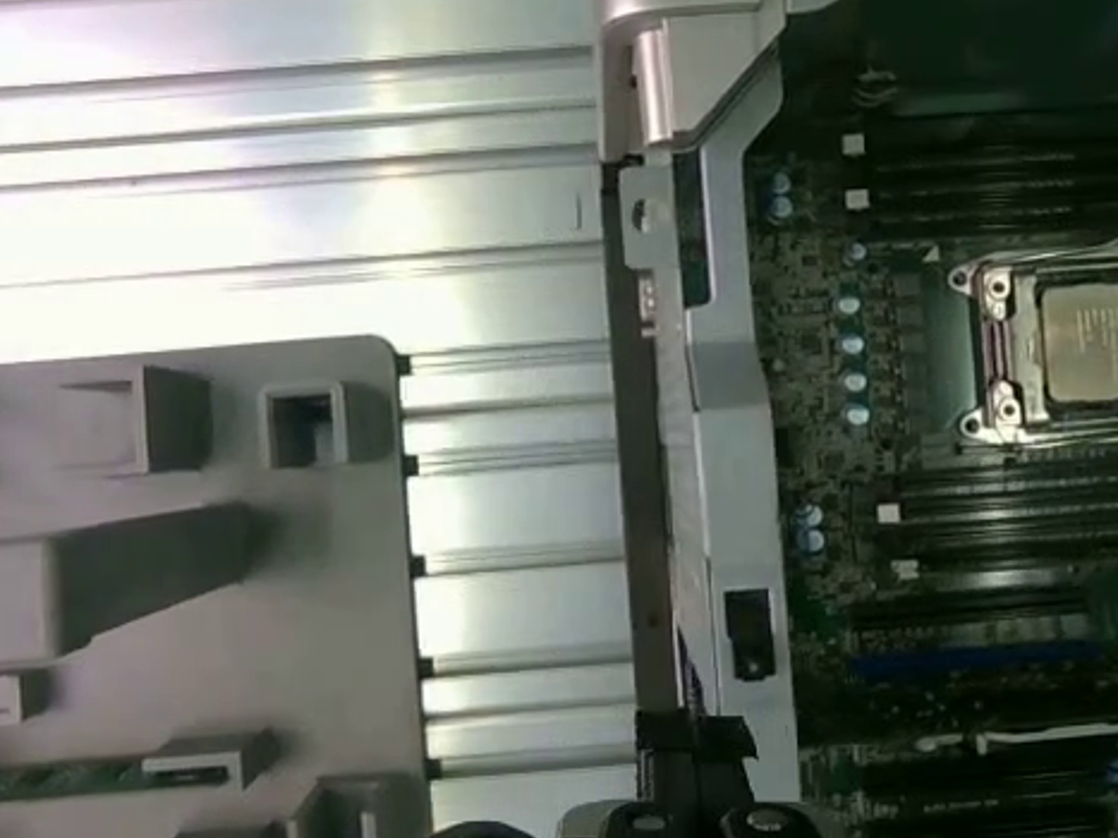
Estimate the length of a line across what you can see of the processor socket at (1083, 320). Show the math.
True span ≈ 7.2 cm
Edges: (1078, 250), (1093, 439)
Span in pixels = sqrt((1093 - 1078)^2 + (439 - 250)^2) = 190 px
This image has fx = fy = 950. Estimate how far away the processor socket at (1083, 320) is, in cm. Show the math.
Depth = focal length * true span / span in pixels = 950 * 7.2 / 190 = 36.0 cm
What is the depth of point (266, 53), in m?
0.38
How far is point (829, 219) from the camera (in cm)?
35.8
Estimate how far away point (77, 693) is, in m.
0.36
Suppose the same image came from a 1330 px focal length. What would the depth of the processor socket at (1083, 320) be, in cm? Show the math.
Depth = focal length * true span / span in pixels = 1330 * 7.2 / 190 = 50.4 cm
